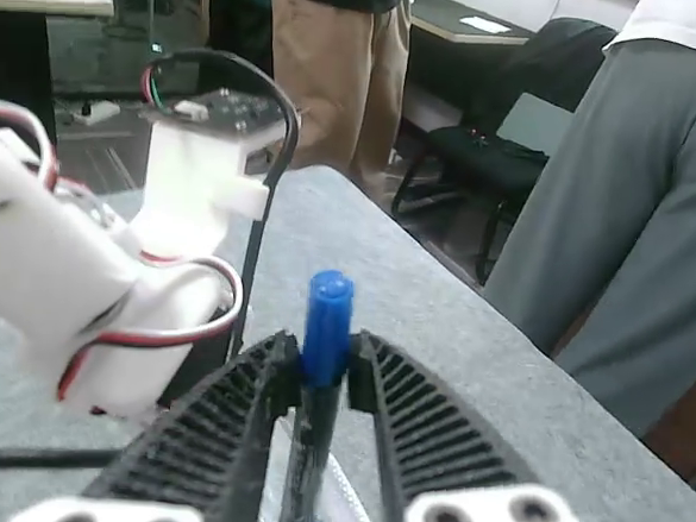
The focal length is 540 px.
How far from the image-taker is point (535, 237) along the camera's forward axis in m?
0.87

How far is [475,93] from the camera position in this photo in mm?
1978

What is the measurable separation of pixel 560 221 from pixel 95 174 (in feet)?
4.27

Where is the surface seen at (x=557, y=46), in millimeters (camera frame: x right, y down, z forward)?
(679, -696, 1755)

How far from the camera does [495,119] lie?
1.93m

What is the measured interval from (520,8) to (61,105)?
167.4cm

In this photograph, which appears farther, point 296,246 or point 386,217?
point 386,217

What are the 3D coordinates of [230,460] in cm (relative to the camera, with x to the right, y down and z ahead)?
(-1.9, 3.2, 8.7)

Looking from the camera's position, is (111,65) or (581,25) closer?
(581,25)

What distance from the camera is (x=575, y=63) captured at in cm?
172.1

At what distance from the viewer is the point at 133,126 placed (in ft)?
6.00

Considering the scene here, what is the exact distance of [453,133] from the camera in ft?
5.67

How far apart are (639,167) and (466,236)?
3.580 feet

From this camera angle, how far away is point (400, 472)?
84mm

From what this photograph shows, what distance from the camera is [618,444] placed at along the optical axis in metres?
0.48

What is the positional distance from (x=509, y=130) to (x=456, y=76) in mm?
330

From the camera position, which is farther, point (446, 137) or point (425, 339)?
point (446, 137)

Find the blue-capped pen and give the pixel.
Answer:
[324,319]
